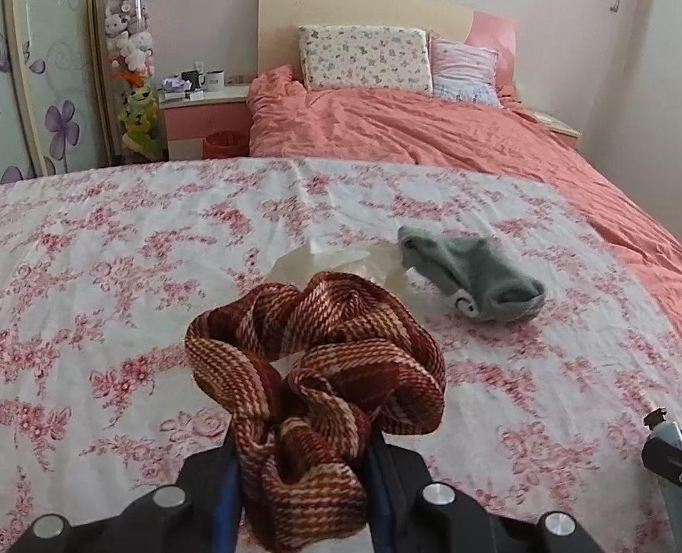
What's the straight distance from the floral bedsheet near [8, 321] over to the surface at [114, 404], in inches?

4.8 inches

Estimate the camera's range to the floral bedsheet near [8, 321]. In inches, please.

8.2 inches

What is the true 3D distance from the nightstand near [204, 109] to the pink duvet near [440, 128], in inches?

40.8 inches

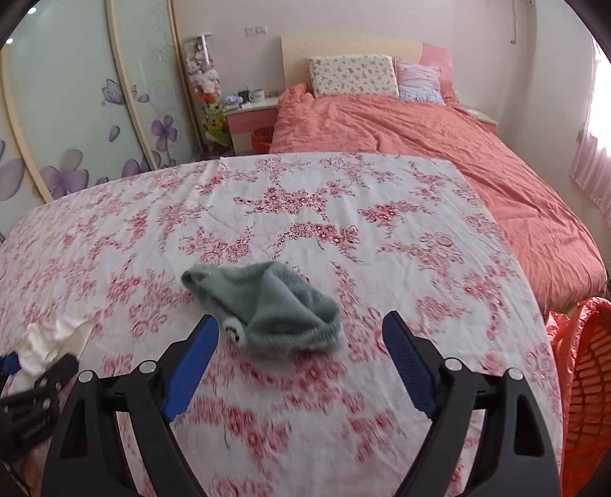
What's the straight distance from the nightstand near [251, 117] over to the coral duvet near [421, 133], in inches?

46.1 inches

Estimate the camera's range to the grey-green sock near [271, 299]. In inches, please.

4.6 inches

What is the true 3D distance from the grey-green sock near [271, 299] to the surface at [358, 305], in inches?

2.5 inches

